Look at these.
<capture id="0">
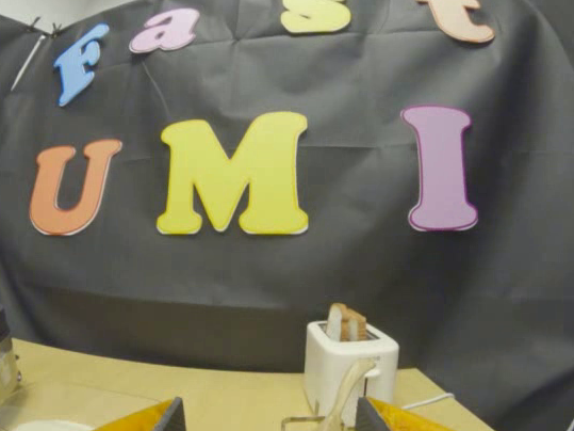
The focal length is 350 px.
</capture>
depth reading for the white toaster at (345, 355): 0.47 m
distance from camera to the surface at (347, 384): 0.38 m
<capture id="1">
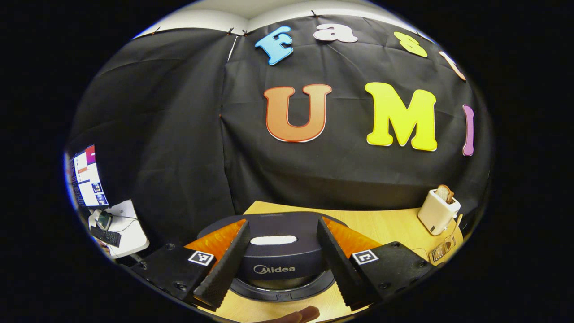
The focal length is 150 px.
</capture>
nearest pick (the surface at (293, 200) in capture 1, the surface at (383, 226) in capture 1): the surface at (383, 226) in capture 1
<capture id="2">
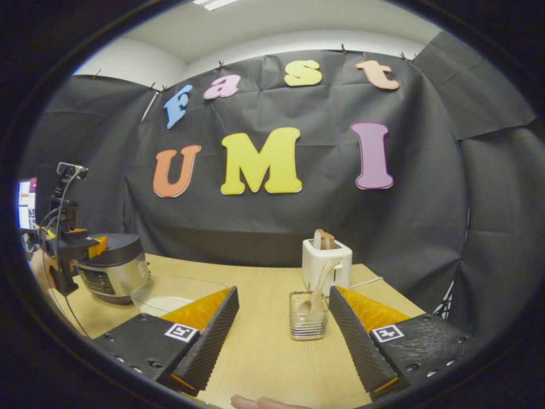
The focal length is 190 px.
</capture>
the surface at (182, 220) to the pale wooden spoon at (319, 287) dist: 0.75 m
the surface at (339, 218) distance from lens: 0.69 m
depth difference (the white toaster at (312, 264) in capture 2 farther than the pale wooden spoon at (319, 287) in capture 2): 0.14 m
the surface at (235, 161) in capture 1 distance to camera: 0.74 m
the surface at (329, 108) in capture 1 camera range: 0.51 m
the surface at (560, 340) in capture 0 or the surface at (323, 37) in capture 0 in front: the surface at (560, 340) in capture 0
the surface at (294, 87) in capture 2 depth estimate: 0.77 m
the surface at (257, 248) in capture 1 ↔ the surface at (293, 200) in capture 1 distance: 0.58 m
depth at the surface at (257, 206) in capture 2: 0.77 m
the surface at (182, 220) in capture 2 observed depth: 0.85 m
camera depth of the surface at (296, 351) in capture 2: 0.25 m
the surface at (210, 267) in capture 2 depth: 0.76 m
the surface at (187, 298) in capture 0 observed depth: 0.75 m
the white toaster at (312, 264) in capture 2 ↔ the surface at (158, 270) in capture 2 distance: 0.65 m
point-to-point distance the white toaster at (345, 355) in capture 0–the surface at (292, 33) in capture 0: 0.91 m
